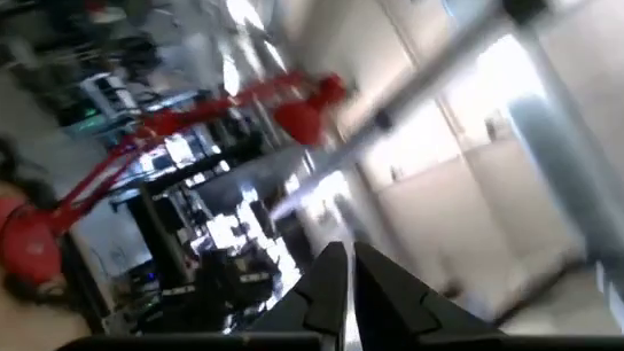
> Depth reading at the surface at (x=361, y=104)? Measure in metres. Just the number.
3.66
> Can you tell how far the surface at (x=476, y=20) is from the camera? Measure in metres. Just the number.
1.89
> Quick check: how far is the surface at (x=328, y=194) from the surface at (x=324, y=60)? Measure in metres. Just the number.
1.42
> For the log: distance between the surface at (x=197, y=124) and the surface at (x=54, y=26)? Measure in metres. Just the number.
4.28
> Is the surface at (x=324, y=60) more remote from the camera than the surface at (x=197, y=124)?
Yep.
